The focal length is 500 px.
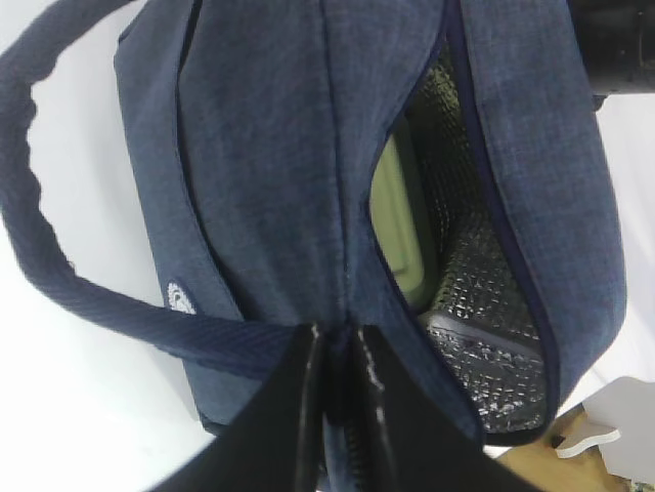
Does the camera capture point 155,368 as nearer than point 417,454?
No

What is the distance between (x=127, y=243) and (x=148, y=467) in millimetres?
121

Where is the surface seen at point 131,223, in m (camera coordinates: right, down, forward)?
(-0.110, -0.003, 0.282)

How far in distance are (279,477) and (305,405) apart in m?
0.020

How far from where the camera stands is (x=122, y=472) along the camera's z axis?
26.6 centimetres

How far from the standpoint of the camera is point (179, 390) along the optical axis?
283mm

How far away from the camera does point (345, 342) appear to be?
109 mm

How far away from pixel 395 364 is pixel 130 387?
0.221 metres

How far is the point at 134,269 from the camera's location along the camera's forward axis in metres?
0.280

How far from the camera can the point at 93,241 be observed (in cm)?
27.2

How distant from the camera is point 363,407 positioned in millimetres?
87

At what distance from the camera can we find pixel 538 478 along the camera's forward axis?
1052 millimetres

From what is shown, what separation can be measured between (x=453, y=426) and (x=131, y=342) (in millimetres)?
236

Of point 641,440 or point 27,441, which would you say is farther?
point 641,440

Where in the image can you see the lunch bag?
(267, 174)

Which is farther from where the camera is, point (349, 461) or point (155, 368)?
point (155, 368)

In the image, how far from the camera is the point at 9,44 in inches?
10.30

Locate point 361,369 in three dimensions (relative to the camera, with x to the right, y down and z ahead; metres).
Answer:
(0.006, 0.026, 0.095)
